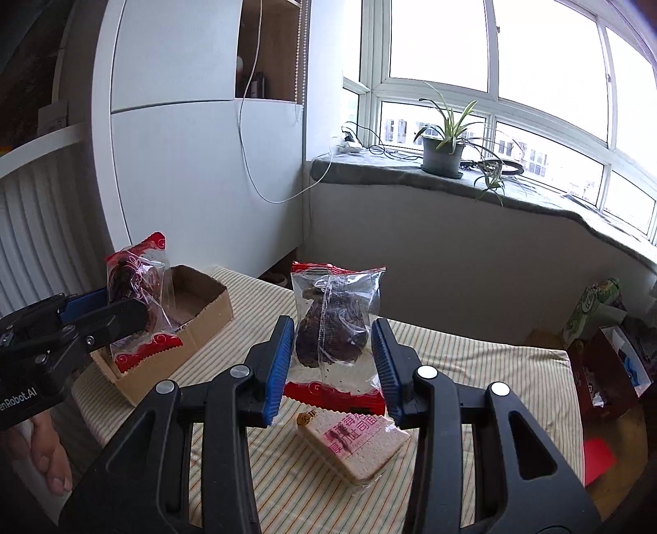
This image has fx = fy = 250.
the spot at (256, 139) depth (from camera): 59.2 cm
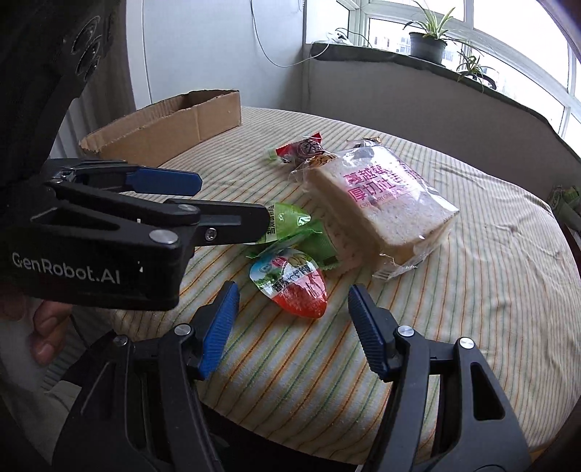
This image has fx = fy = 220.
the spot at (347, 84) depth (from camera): 65.8 cm
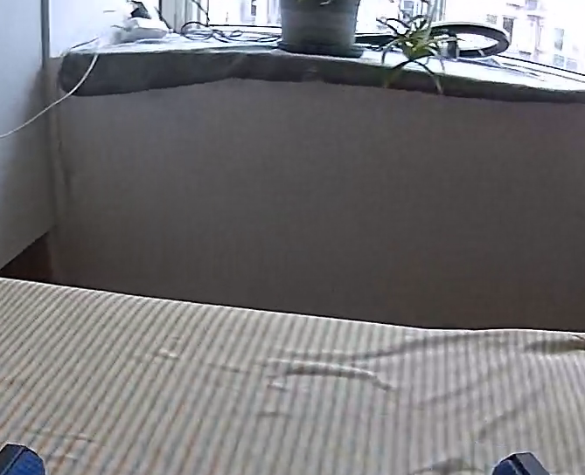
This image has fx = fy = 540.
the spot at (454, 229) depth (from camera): 82.3 cm
